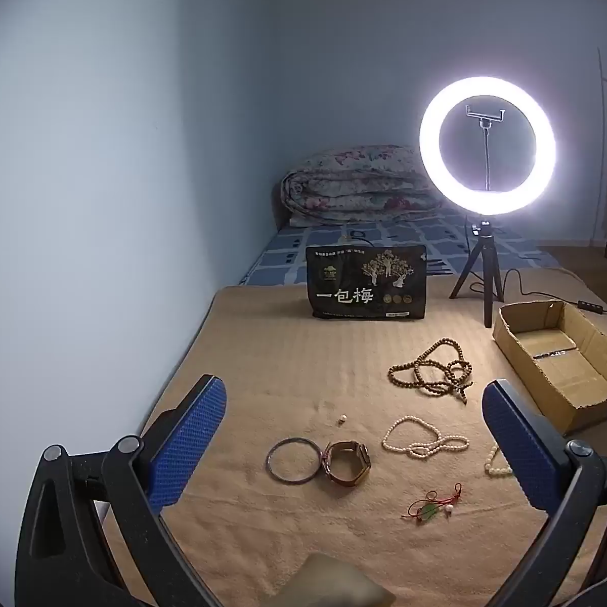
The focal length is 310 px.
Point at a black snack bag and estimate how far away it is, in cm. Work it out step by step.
Pixel: (366, 282)
Edges: (306, 282), (426, 282)
Span in pixels = 426 − 306 = 120 px
Real span ≈ 23.7 cm
Depth = focal length × real span ÷ span in pixels = 310 × 23.7 ÷ 120 = 61.2 cm
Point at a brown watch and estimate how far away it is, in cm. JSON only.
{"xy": [347, 462], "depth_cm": 34.0}
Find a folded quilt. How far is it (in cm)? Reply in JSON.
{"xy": [355, 185], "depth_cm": 125.8}
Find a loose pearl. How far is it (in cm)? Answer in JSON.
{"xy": [343, 419], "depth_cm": 40.0}
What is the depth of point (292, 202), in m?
1.26
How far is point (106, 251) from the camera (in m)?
0.35
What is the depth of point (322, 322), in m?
0.63
